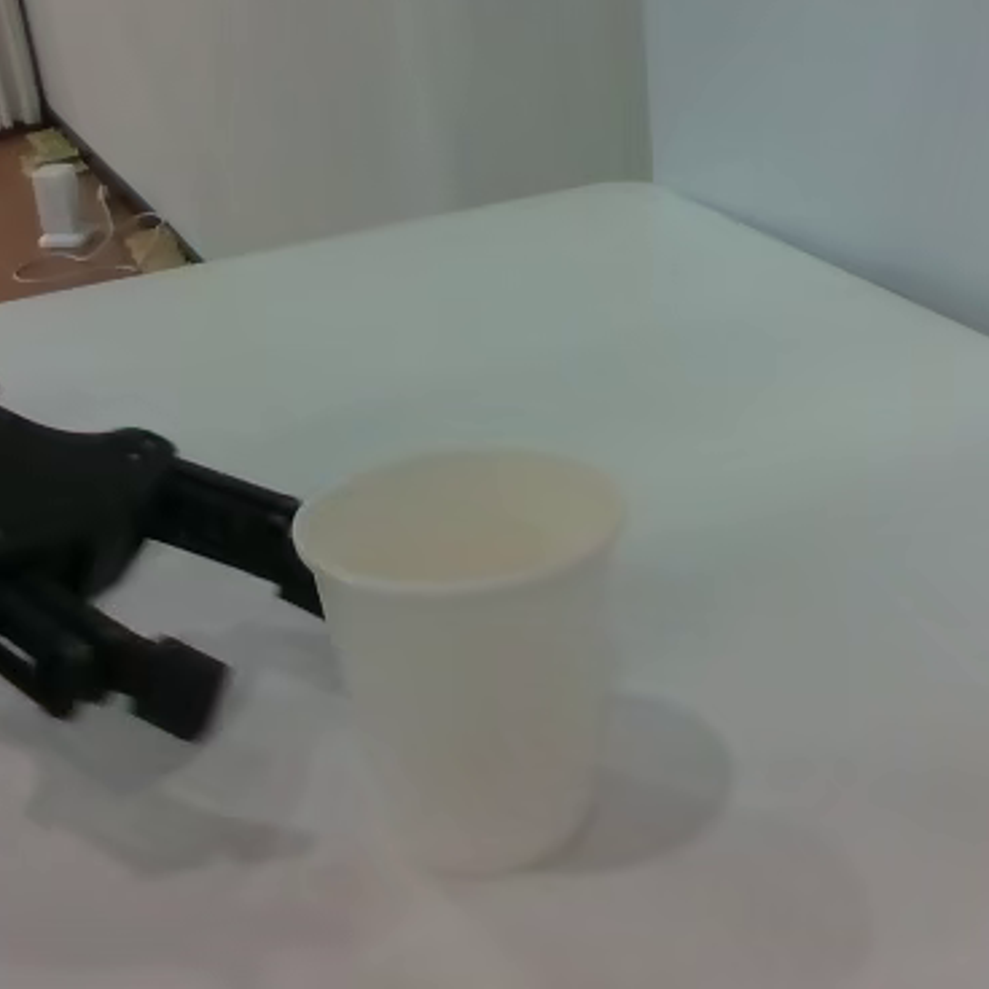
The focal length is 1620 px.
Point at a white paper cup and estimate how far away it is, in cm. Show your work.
Location: (460, 560)
Endpoints: (437, 456), (567, 843)
Size in the image = √((567 − 437)² + (843 − 456)²) = 408 px
Actual size ≈ 9.3 cm
Depth = focal length × actual size ÷ size in the image = 1620 × 9.3 ÷ 408 = 36.9 cm
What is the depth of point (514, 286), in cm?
71.4
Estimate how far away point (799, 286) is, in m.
0.696
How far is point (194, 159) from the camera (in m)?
2.083
